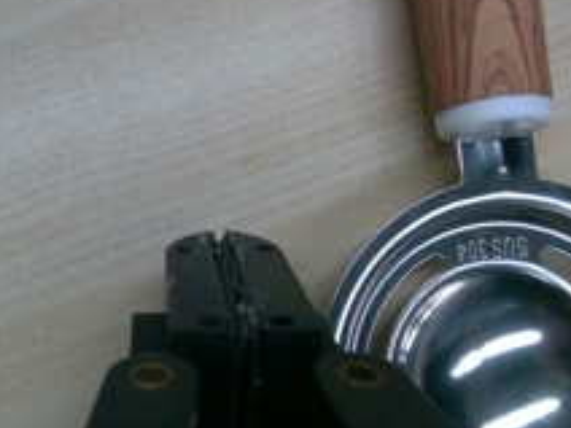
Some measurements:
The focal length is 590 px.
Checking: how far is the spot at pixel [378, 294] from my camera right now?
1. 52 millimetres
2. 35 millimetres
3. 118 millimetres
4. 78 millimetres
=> 3
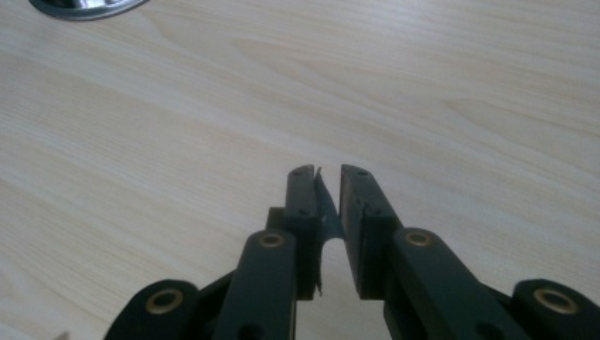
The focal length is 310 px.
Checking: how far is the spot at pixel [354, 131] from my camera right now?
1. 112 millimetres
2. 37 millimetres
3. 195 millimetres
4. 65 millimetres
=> 3
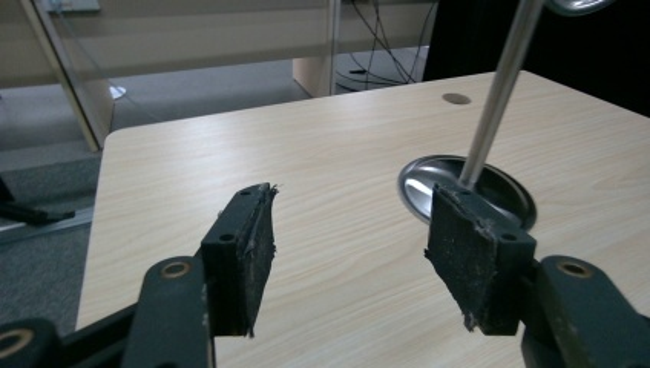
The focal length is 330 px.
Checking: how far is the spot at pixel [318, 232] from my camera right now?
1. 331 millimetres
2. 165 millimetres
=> 1
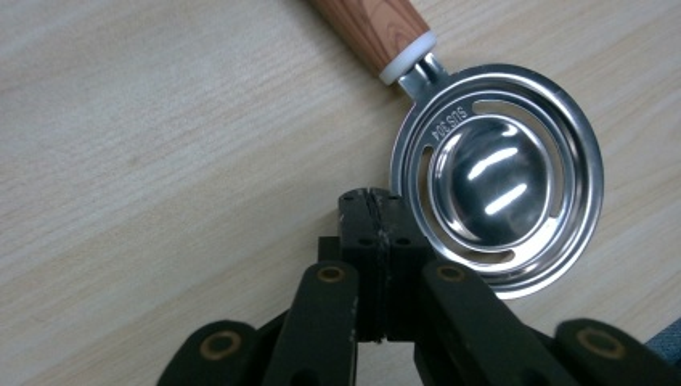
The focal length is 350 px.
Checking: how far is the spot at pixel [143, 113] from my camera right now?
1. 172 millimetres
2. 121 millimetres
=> 2
